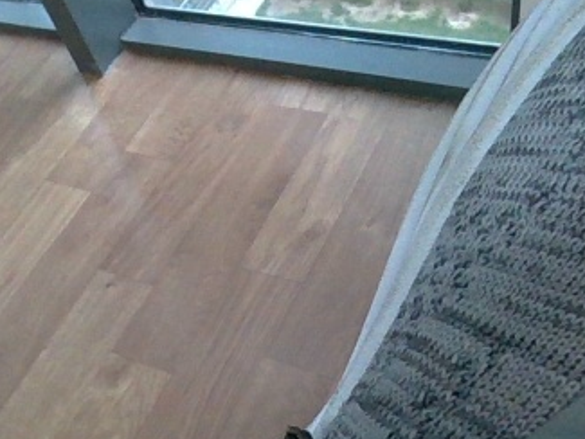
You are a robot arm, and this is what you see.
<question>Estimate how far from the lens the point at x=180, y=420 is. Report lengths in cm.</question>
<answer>84.0</answer>
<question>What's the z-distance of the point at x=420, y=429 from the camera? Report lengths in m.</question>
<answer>0.078</answer>
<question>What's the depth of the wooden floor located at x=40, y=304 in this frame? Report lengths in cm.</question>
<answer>101.5</answer>
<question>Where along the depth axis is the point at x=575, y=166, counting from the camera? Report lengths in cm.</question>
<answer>8.6</answer>
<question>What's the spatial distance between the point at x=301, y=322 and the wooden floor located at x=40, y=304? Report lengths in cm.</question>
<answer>39.1</answer>
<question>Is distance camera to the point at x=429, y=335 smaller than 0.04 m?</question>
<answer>no</answer>
